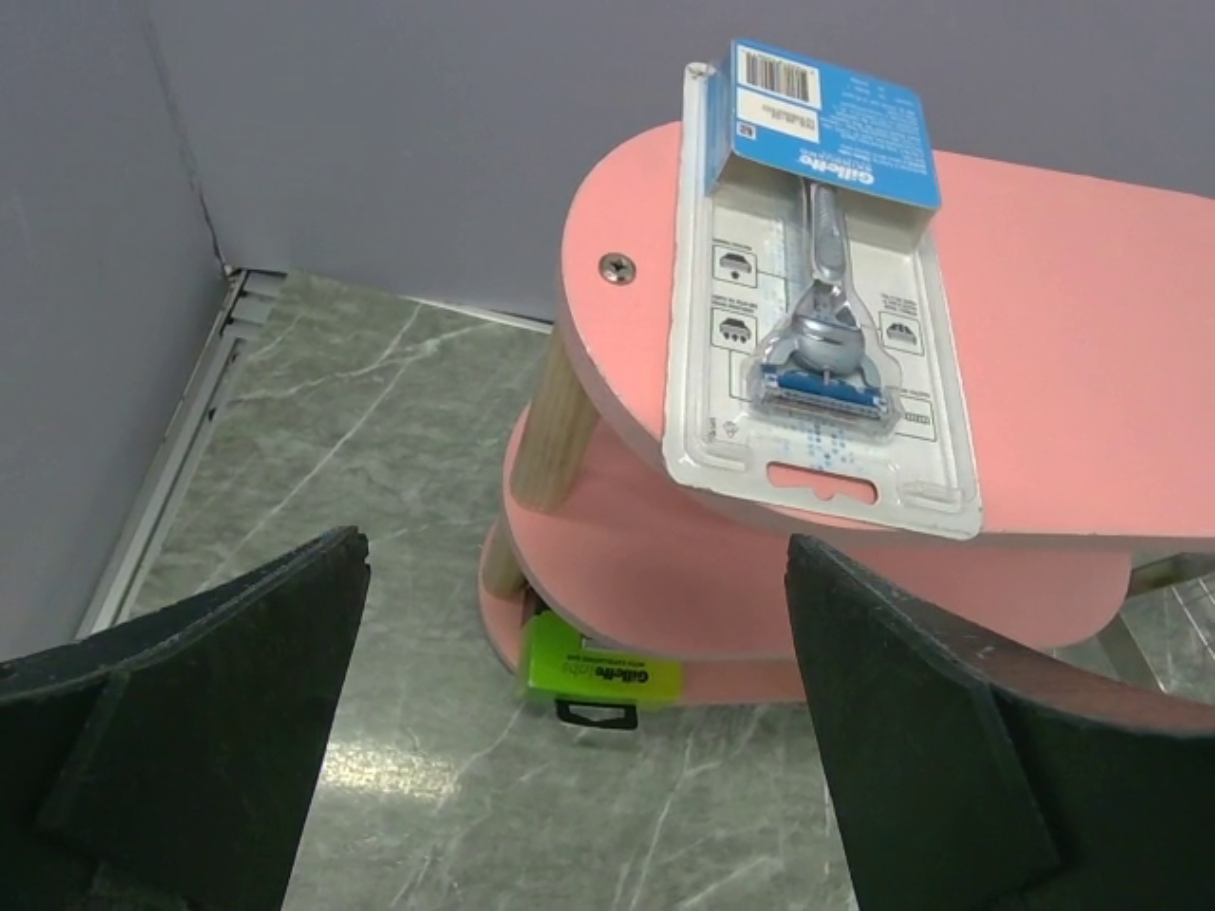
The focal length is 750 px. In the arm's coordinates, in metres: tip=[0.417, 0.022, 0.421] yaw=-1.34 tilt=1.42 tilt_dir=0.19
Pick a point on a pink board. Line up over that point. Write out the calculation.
Pink board: at (1083, 293)
Spot straight below the gripper: (444, 786)
Offset right in the image ≈ 0.214 m
Offset up in the image ≈ 0.152 m
Image right, in the arm's axes = (cos(yaw), sin(yaw)) = (cos(-1.34), sin(-1.34)) = (0.229, -0.973)
Image up, in the arm's axes = (-sin(yaw), cos(yaw)) = (0.973, 0.229)
Move = offset right · image right + offset up · image up = 0.214 · (0.229, -0.973) + 0.152 · (0.973, 0.229) = (0.197, -0.173) m
New position = tip + move = (0.417, 0.022) + (0.197, -0.173) = (0.614, -0.151) m
Distance to move = √(0.197² + (-0.173)²) = 0.262 m
Lined up already (within 0.02 m)? 0.262 ≥ 0.02, so no
